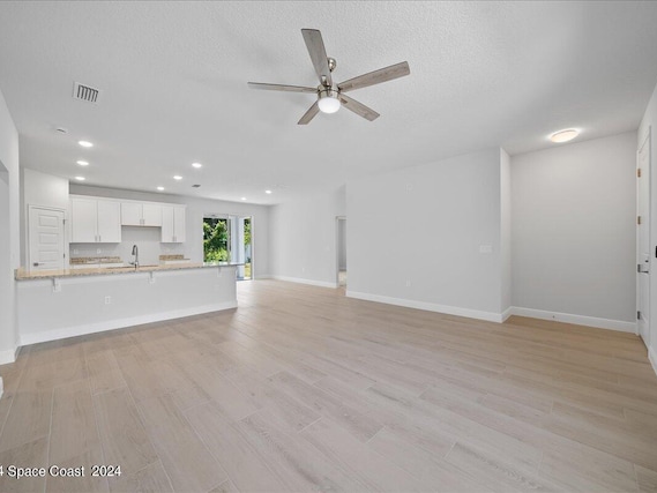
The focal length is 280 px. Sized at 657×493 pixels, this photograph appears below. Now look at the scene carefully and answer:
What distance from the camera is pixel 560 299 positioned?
13.9 ft

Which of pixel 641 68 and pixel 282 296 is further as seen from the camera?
pixel 282 296

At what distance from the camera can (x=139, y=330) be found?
157 inches

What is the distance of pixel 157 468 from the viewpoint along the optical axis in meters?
1.52

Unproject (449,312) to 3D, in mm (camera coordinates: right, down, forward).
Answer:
(2066, 1117, 4728)

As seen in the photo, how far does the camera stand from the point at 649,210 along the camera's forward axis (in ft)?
9.29

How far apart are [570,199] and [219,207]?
8.50 metres

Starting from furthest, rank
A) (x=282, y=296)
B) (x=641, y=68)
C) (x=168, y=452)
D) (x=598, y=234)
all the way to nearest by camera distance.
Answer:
(x=282, y=296) → (x=598, y=234) → (x=641, y=68) → (x=168, y=452)

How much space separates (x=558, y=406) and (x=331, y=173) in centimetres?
478

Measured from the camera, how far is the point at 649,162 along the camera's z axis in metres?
2.85

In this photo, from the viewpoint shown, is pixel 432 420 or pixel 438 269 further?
pixel 438 269

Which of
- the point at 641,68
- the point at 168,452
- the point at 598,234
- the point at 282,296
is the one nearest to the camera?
the point at 168,452

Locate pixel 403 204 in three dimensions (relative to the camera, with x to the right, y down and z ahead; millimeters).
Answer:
(1450, -804, 5361)

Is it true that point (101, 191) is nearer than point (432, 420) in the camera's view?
No

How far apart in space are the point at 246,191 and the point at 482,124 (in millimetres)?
5670

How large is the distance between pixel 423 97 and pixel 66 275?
4.78 meters

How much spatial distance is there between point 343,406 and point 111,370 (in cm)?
231

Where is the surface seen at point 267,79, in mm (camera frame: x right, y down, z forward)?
(-528, -1451, 2417)

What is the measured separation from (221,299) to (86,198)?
4.06m

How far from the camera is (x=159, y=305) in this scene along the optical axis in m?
4.52

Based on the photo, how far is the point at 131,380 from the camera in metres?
2.52

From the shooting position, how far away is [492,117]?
317 centimetres

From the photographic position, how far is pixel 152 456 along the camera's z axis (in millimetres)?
1604
